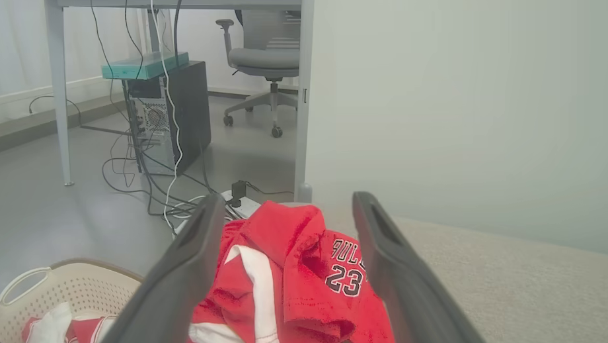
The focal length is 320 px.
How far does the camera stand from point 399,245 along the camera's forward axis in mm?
80

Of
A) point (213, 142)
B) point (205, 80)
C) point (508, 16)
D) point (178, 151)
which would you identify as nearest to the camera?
point (508, 16)

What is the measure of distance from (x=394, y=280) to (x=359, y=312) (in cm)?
26.4

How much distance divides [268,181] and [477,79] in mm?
1075

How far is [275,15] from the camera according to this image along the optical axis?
7.811ft

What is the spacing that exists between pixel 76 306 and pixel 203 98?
1300 millimetres

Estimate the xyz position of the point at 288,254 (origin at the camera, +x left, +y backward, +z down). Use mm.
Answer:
(15, -305, 79)

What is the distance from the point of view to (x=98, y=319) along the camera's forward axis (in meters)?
0.715

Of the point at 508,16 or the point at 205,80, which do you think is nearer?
the point at 508,16

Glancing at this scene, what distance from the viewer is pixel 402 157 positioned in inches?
32.14

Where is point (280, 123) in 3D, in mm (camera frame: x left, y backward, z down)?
(179, -2461, -362)

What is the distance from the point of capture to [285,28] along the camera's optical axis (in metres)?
2.419

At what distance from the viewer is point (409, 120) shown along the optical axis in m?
0.777

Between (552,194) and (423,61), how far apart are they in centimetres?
41.9

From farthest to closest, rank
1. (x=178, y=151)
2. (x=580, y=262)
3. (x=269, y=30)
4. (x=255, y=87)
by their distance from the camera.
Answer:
(x=255, y=87), (x=269, y=30), (x=178, y=151), (x=580, y=262)

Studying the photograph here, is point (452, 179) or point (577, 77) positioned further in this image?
point (452, 179)

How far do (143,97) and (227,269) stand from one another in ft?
4.225

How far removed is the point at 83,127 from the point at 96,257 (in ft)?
5.322

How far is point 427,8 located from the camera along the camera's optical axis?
2.230 feet

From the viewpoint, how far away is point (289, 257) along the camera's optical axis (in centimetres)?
29.8

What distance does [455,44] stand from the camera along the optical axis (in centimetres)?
68.9

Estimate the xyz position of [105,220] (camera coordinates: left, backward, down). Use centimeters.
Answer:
(75.3, -119.0, 18.7)
